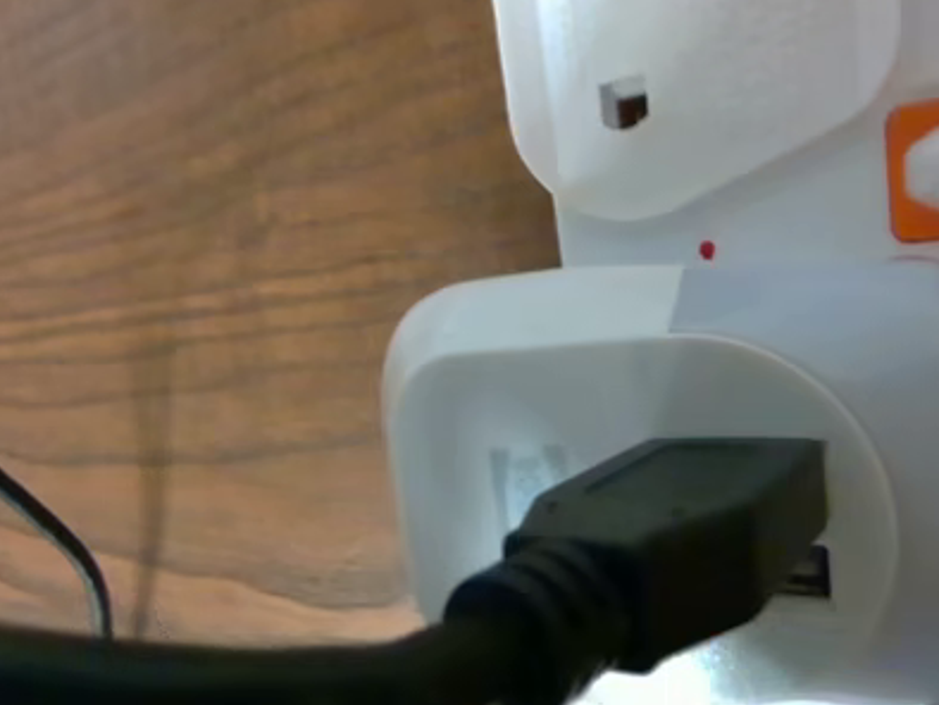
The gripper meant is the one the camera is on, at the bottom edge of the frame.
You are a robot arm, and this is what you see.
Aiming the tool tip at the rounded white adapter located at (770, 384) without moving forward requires 0.9 inches to the right and 1.8 inches up.
